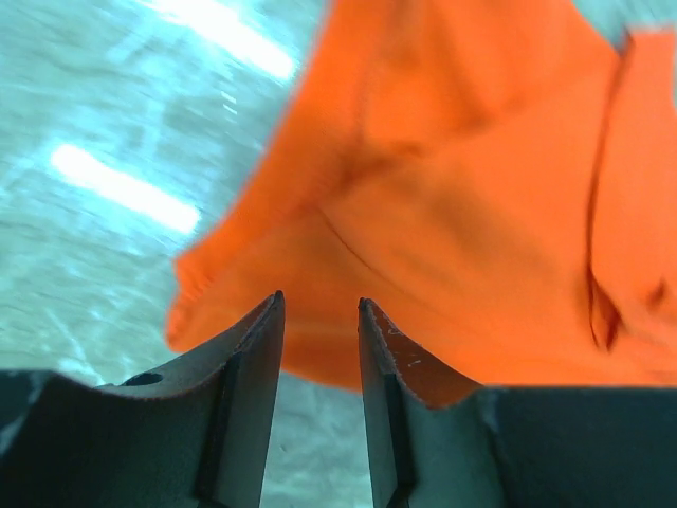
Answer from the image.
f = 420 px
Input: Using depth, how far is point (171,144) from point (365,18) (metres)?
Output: Around 0.089m.
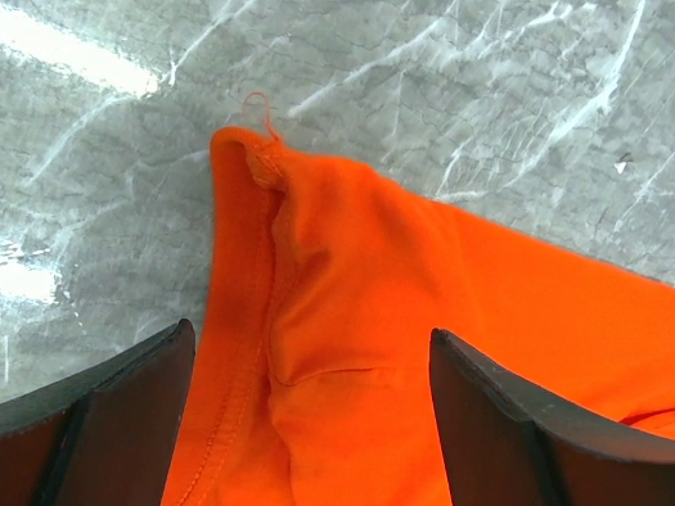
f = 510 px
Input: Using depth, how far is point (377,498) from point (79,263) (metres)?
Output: Around 0.190m.
